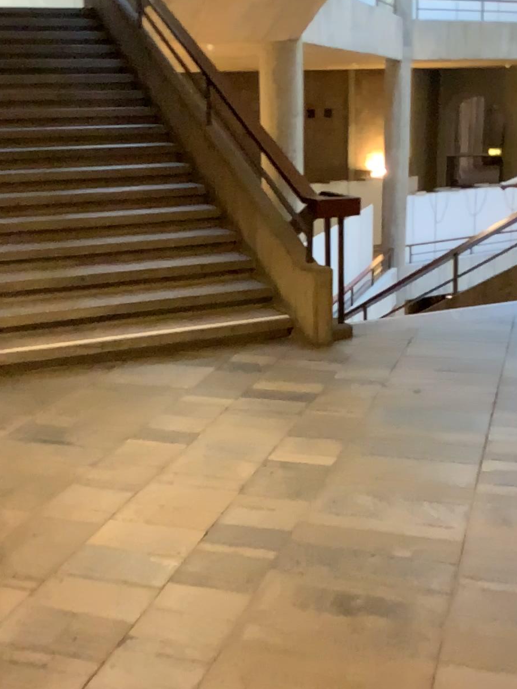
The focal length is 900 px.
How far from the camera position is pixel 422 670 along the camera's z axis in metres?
2.44

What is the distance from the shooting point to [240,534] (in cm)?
325

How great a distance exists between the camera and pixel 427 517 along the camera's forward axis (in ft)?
10.9

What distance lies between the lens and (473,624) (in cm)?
264

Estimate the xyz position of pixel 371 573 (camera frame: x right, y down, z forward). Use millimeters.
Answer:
(374, 755, 2956)

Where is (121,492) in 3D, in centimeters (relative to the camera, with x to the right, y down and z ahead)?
(-56, 60, 365)

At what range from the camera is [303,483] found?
3651 mm

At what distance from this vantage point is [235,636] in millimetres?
2630

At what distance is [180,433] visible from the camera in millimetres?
4270

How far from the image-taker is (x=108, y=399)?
479 centimetres

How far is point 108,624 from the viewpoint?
2718mm
